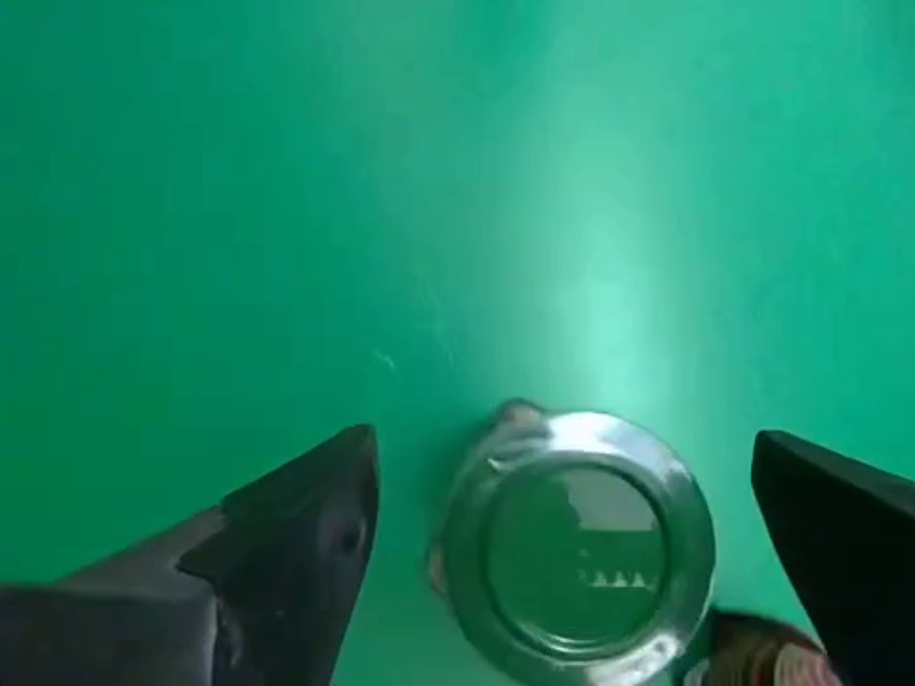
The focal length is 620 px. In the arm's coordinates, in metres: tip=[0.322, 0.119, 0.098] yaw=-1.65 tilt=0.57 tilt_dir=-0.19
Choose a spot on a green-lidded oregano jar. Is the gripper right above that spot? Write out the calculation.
Green-lidded oregano jar: pixel (576, 544)
Going straight down, the gripper lands at: (576, 450)
Gap right in the image ~ -0.002 m
Gap up in the image ~ -0.014 m
Image right, in the arm's axes = (cos(yaw), sin(yaw)) = (cos(-1.65), sin(-1.65)) = (-0.079, -0.997)
Image up, in the arm's axes = (-sin(yaw), cos(yaw)) = (0.997, -0.079)
Move = gap right * image right + gap up * image up = -0.002 * (-0.079, -0.997) + (-0.014) * (0.997, -0.079) = (-0.014, 0.003) m
Target = tip + move = (0.322, 0.119) + (-0.014, 0.003) = (0.308, 0.122) m
Length of the move = sqrt((-0.014)**2 + 0.003**2) = 0.014 m
Lined up (within 0.02 m)? 0.014 < 0.02, so yes
